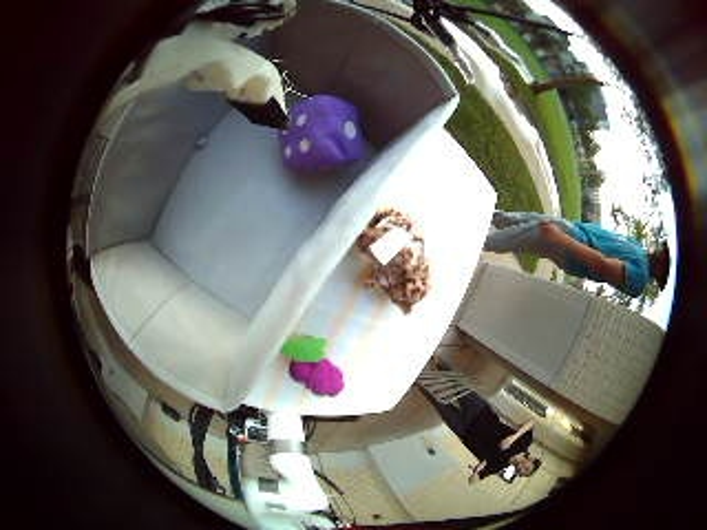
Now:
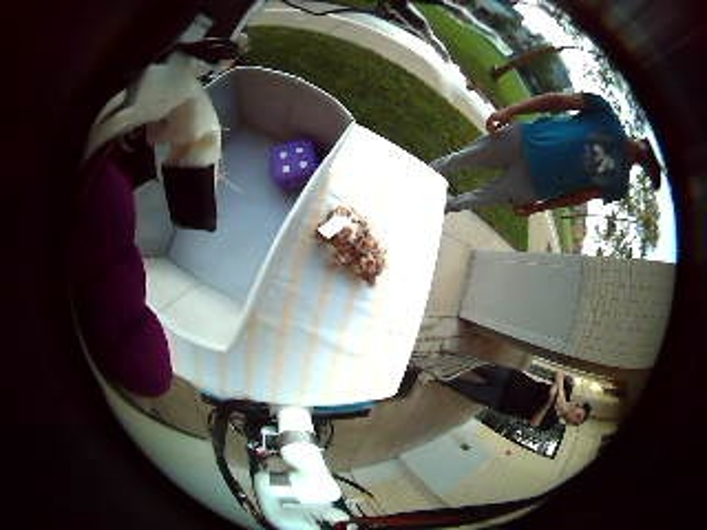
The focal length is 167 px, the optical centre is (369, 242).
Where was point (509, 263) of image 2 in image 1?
[518, 285]
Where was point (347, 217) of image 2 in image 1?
[407, 232]
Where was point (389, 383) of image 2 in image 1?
[390, 399]
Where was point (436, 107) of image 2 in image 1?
[477, 107]
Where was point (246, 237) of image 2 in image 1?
[252, 230]
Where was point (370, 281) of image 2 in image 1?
[408, 308]
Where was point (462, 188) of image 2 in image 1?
hidden
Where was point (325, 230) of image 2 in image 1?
[378, 248]
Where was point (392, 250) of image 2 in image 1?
[430, 269]
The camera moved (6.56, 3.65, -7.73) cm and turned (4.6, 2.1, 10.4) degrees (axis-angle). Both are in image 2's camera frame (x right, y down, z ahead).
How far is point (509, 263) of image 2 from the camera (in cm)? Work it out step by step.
Same point in image 1: (518, 285)
Lens distortion: too large to triangulate
Depth ≈ 131.6 cm
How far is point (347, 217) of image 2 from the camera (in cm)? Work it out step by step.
Same point in image 1: (407, 232)
Lens distortion: small
Without the rotation = (407, 232) rotated by (-4.6, -2.1, -10.4) degrees = (399, 239)
Disparity in x = 399 - 347 = 52 px
Pixels from centre = 399 - 369 = 30 px
Depth = (focal length · move right - pixels from centre · move ahead) / disparity = (167 · 6.56 - 30 · (-7.73)) / 52 = (1095.52 - (-231.9)) / 52 = 1327.42 / 52 = 25.5 cm
